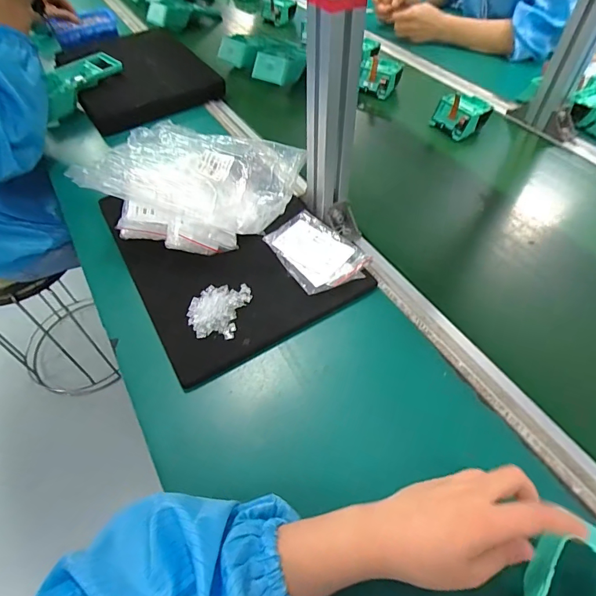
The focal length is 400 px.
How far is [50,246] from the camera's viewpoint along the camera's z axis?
33.80 inches

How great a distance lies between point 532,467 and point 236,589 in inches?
10.85

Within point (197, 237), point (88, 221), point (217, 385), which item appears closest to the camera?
point (217, 385)

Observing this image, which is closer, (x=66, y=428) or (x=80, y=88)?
(x=80, y=88)

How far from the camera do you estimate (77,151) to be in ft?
2.591

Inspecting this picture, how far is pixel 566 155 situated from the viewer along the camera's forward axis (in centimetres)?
64.8

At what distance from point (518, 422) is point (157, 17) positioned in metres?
1.171

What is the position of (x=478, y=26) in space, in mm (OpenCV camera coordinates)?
(384, -578, 841)

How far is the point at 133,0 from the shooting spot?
1.163m

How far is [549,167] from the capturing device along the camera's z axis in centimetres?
65.6

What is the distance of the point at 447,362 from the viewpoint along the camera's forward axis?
415 millimetres

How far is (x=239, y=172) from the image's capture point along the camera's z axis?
1.766 ft

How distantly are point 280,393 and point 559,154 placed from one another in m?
0.612

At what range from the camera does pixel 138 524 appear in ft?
0.903

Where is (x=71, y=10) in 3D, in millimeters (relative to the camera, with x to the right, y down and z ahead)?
(-516, -655, 899)

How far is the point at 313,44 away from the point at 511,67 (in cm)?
70.6

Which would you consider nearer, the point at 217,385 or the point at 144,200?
the point at 217,385

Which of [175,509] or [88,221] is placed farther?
[88,221]

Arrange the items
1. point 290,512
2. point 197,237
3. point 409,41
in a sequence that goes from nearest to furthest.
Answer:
point 290,512, point 197,237, point 409,41

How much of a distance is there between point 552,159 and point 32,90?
34.52 inches

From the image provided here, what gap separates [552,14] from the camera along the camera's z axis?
2.536ft

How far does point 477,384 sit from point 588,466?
11.1 cm

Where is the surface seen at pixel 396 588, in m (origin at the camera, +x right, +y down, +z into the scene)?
(0.073, 0.215, 0.293)
